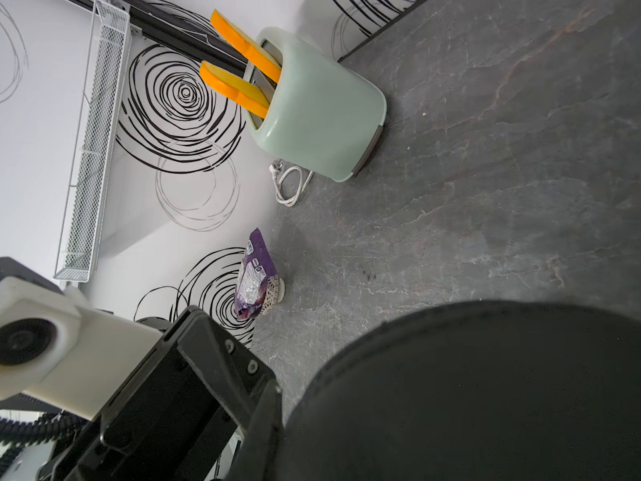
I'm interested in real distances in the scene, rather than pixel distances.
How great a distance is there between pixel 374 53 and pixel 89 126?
0.568 m

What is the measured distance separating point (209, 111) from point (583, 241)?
72.1 centimetres

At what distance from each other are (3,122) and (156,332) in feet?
2.129

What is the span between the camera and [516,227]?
0.278 metres

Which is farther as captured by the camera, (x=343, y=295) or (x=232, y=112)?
(x=232, y=112)

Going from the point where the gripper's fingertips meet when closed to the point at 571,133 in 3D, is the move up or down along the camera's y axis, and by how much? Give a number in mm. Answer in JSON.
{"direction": "up", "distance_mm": 138}

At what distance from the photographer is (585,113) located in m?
0.245

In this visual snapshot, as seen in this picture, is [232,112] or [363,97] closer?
[363,97]

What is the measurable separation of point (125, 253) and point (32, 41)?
1.367ft

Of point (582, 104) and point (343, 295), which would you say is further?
point (343, 295)

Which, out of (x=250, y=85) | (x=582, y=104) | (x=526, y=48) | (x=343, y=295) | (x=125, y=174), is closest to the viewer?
(x=582, y=104)

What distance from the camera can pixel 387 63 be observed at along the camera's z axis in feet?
1.547

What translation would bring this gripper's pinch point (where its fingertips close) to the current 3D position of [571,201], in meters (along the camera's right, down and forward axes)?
(0.218, -0.083, 0.149)

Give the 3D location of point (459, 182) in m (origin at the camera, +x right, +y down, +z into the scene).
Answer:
(0.163, -0.064, 0.332)

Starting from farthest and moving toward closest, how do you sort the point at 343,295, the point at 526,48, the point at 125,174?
the point at 125,174 > the point at 343,295 > the point at 526,48

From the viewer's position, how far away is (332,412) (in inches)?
4.19

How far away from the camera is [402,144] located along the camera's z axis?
415 millimetres

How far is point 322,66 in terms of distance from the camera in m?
0.345

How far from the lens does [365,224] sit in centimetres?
45.7

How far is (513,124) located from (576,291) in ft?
0.531

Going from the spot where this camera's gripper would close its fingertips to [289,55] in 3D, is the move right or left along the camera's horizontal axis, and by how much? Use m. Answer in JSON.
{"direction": "left", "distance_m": 0.034}

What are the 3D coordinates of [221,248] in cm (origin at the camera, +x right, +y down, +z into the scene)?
(-27.4, 2.0, 72.3)

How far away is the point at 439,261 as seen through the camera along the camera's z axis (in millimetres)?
336

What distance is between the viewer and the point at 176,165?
0.643 metres

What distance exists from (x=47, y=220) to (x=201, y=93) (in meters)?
0.421

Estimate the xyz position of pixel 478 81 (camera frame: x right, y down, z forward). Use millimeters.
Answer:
(184, -174, 332)

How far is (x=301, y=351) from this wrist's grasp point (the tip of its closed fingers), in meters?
0.449
